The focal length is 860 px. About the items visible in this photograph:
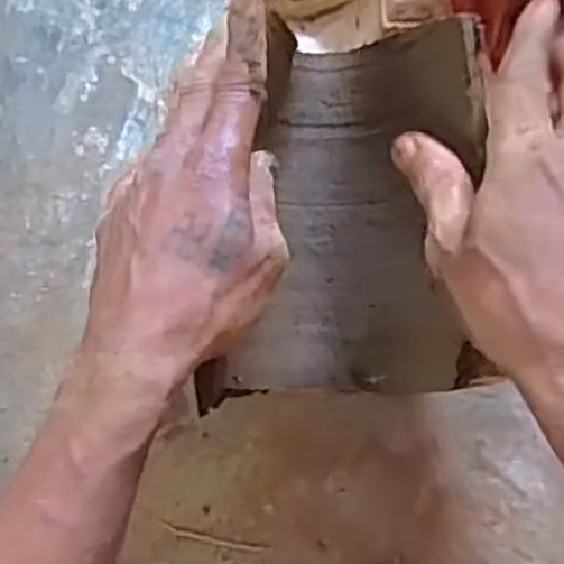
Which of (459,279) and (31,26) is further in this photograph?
(31,26)

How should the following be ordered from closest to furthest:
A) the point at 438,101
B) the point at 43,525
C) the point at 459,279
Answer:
the point at 43,525, the point at 459,279, the point at 438,101

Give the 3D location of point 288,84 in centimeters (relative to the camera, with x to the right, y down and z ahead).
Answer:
(0.2, -10.3, 45.6)

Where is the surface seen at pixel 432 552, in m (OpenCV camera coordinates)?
(0.083, 0.155, 0.509)

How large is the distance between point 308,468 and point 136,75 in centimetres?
25.7

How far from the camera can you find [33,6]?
0.519 meters

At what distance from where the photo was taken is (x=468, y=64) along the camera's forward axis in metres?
0.408

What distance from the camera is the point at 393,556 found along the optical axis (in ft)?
1.660

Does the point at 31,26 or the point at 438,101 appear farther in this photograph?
the point at 31,26

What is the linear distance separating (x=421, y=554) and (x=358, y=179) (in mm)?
217

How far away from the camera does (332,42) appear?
1.616 feet

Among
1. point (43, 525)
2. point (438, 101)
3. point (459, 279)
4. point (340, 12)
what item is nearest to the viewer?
point (43, 525)

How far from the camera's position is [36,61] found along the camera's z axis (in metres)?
0.518

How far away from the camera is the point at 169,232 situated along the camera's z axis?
0.354m

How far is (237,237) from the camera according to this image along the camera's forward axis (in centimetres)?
35.3

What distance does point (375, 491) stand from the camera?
50.9cm

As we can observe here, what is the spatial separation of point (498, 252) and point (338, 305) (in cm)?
13.3

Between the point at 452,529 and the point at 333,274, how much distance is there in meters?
0.166

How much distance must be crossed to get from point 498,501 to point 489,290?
201mm

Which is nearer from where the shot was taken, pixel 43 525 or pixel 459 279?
pixel 43 525

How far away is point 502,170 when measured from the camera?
1.174 ft

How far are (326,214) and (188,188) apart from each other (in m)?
0.125

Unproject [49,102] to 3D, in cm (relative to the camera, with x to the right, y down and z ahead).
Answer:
(-14.4, -11.2, 51.6)
